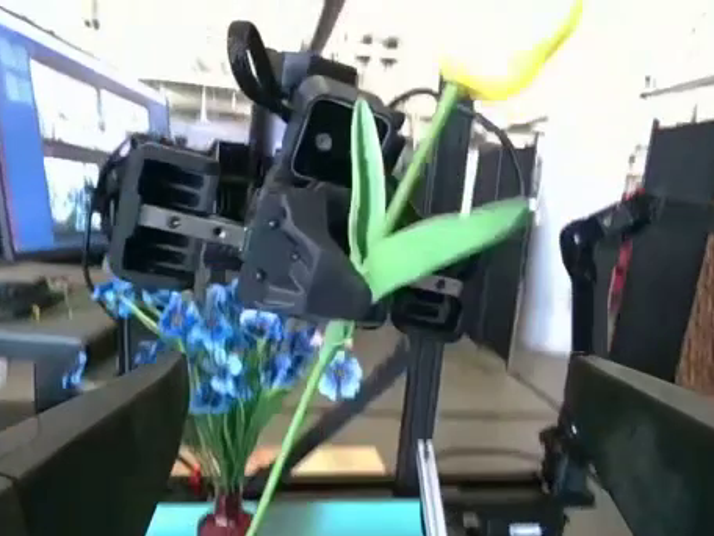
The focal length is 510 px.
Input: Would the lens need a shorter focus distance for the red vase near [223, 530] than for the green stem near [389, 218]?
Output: no
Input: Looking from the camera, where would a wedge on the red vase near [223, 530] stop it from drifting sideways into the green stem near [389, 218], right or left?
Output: right
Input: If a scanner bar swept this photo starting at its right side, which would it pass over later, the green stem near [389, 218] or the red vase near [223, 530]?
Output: the red vase
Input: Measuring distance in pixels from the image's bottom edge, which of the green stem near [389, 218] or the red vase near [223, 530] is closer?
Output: the red vase
